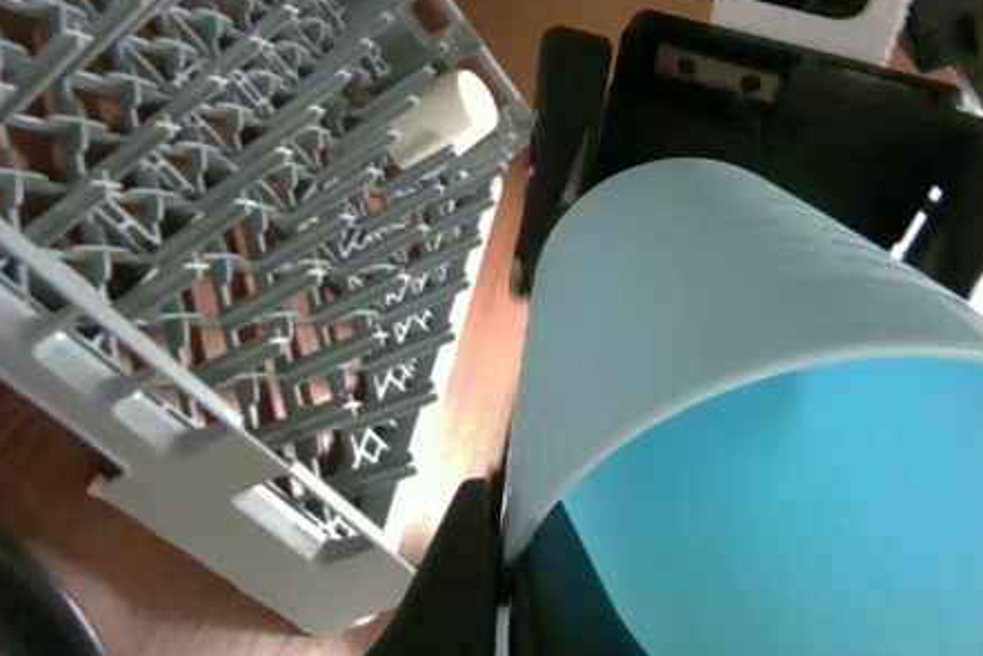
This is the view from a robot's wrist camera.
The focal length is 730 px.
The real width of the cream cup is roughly 5.7 cm.
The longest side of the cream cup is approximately 10.0 cm.
